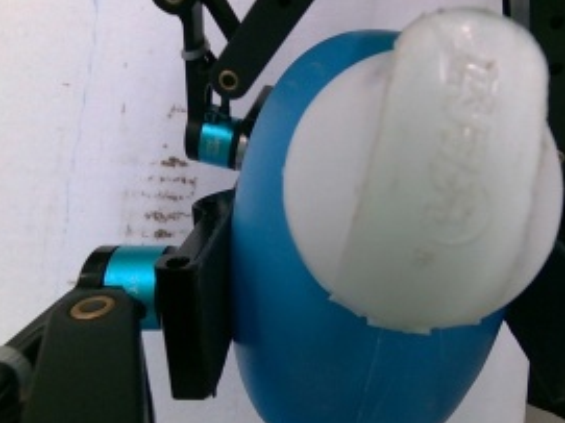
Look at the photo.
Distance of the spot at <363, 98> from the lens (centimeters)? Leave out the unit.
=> 6.7
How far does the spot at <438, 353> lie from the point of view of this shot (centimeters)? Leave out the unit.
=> 8.1
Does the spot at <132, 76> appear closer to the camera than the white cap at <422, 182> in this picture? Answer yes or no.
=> No
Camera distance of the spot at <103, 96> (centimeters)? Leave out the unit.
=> 29.7
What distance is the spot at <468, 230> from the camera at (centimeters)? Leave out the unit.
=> 6.0
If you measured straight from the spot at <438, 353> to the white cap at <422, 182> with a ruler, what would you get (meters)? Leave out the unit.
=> 0.038
